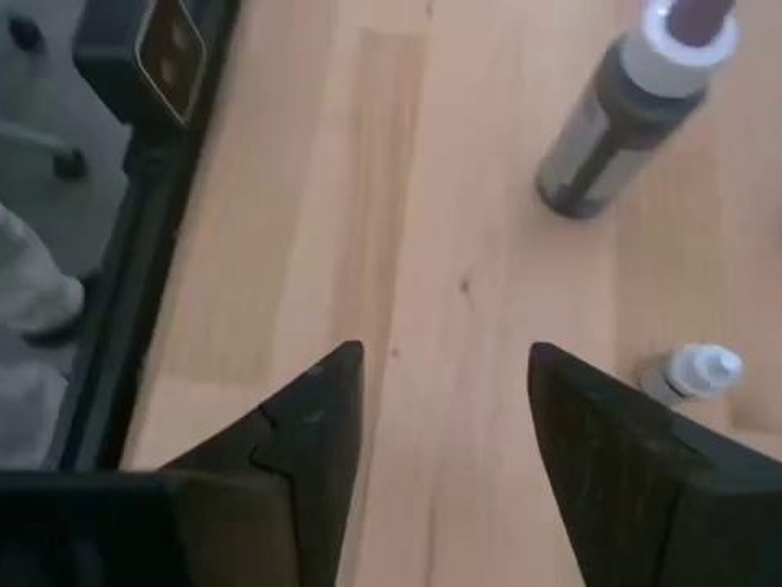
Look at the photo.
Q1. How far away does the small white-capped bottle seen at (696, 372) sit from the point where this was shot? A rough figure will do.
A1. 0.18 metres

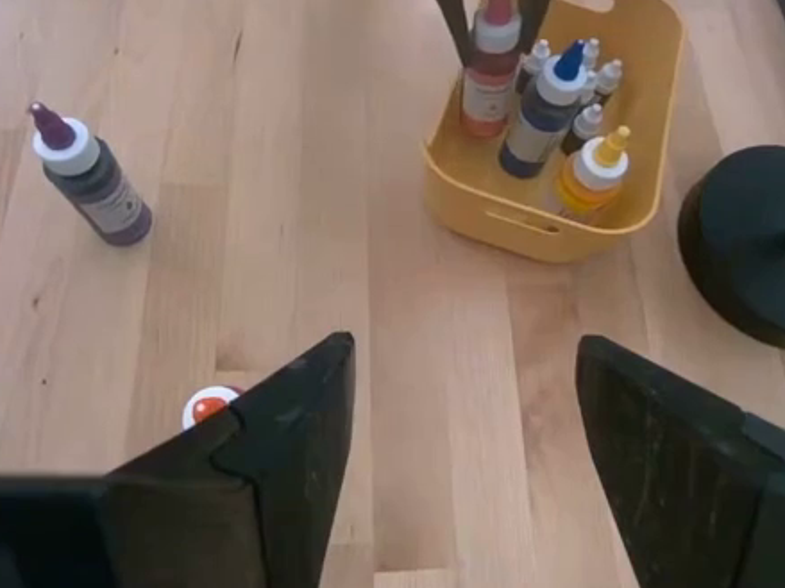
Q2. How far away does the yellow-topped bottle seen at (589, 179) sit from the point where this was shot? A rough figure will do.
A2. 0.32 metres

